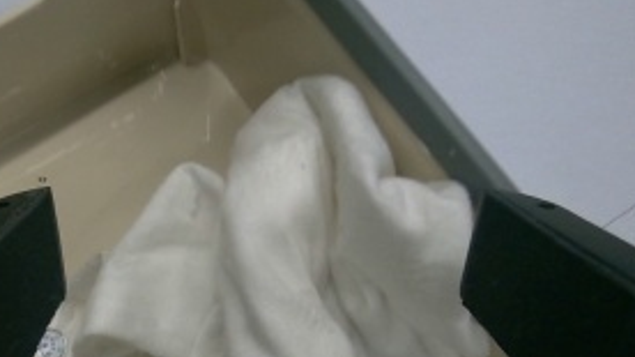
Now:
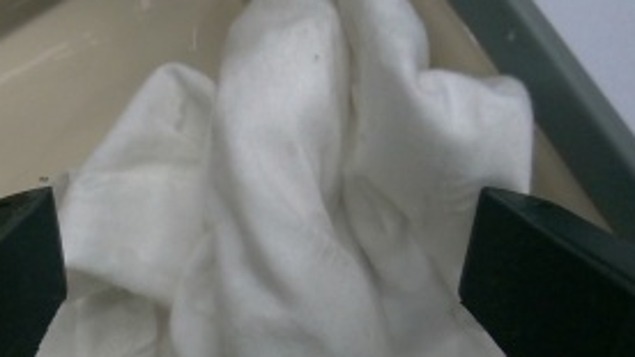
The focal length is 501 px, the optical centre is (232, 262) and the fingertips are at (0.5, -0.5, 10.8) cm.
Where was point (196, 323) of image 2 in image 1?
out of view
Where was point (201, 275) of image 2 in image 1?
[211, 341]
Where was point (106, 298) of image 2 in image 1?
out of view
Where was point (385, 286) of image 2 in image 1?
[373, 351]
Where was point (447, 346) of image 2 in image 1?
out of view
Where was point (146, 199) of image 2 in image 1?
[166, 276]
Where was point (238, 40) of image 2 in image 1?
[242, 147]
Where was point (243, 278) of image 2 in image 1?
[246, 343]
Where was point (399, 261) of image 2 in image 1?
[382, 329]
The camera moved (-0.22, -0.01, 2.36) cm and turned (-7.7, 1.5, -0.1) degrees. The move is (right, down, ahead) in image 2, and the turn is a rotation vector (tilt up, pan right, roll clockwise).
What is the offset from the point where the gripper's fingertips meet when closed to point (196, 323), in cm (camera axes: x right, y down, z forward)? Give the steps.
Same point in image 1: out of view, so can't triangulate
Estimated depth ≈ 12.2 cm
Right of the camera = (x − centre x) × depth ÷ focal length = (196 − 232) × 12.2 ÷ 501 = -0.9 cm
Down from the camera = (y − centre y) × depth ÷ focal length = (323 − 262) × 12.2 ÷ 501 = 1.5 cm
Offset = (right, down, depth) − fingertips = (-0.9, 1.5, 12.2) − (0.5, -0.5, 10.8) = (-1.4, 2.0, 1.4) cm
Between the fingers? no
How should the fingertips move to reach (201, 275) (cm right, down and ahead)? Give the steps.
Same point in image 1: (211, 341)
Lens distortion: small
Without the rotation = (211, 341) rotated by (7.7, -1.5, 0.1) degrees = (198, 273)
Parallax in x = 198 − 201 = -3 px, too small to triangulate
Estimated depth ≈ 12.6 cm
Right of the camera = (x − centre x) × depth ÷ focal length = (201 − 232) × 12.6 ÷ 501 = -0.8 cm
Down from the camera = (y − centre y) × depth ÷ focal length = (275 − 262) × 12.6 ÷ 501 = 0.3 cm
Offset = (right, down, depth) − fingertips = (-0.8, 0.3, 12.6) − (0.5, -0.5, 10.8) = (-1.3, 0.8, 1.8) cm
Between the fingers? no
